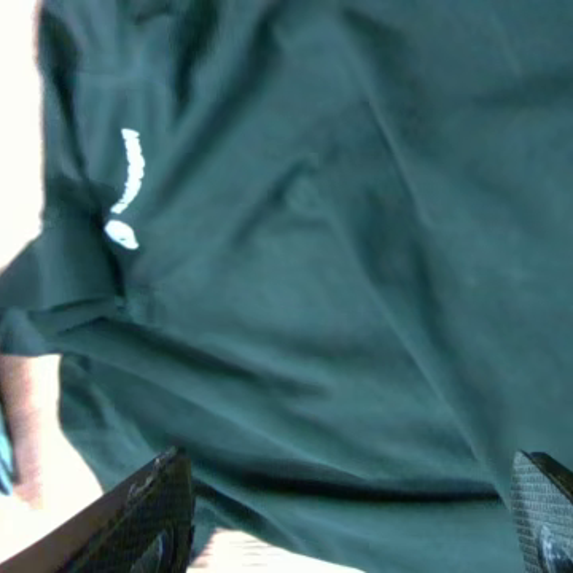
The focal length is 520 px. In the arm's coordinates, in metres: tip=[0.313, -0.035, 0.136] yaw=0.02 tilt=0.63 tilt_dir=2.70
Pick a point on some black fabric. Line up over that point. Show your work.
Black fabric: pixel (498, 214)
Spot straight below the gripper: (556, 323)
Offset right in the picture ≈ -0.026 m
Offset up in the picture ≈ 0.045 m
Picture right, in the arm's axes = (cos(yaw), sin(yaw)) = (cos(0.02), sin(0.02)) = (1.000, 0.020)
Picture up, in the arm's axes = (-sin(yaw), cos(yaw)) = (-0.020, 1.000)
Move = offset right × picture right + offset up × picture up = -0.026 × (1.000, 0.020) + 0.045 × (-0.020, 1.000) = (-0.027, 0.044) m
Goal = tip + move = (0.313, -0.035) + (-0.027, 0.044) = (0.286, 0.009) m
Distance to move = √((-0.027)² + 0.044²) = 0.052 m
Already lined up (within 0.02 m)? 0.052 ≥ 0.02, so no
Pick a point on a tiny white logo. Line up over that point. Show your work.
Tiny white logo: pixel (120, 231)
Spot straight below the gripper: (556, 323)
Offset right in the picture ≈ -0.321 m
Offset up in the picture ≈ 0.025 m
Picture right, in the arm's axes = (cos(yaw), sin(yaw)) = (cos(0.02), sin(0.02)) = (1.000, 0.020)
Picture up, in the arm's axes = (-sin(yaw), cos(yaw)) = (-0.020, 1.000)
Move = offset right × picture right + offset up × picture up = -0.321 × (1.000, 0.020) + 0.025 × (-0.020, 1.000) = (-0.322, 0.019) m
Goal = tip + move = (0.313, -0.035) + (-0.322, 0.019) = (-0.009, -0.016) m
Distance to move = √((-0.322)² + 0.019²) = 0.323 m
Already lined up (within 0.02 m)? 0.323 ≥ 0.02, so no
